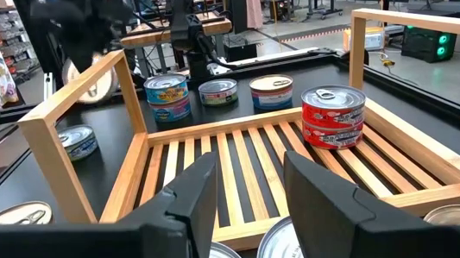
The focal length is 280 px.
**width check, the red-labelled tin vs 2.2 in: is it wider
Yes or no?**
Yes

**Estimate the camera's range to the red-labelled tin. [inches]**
14.8 in

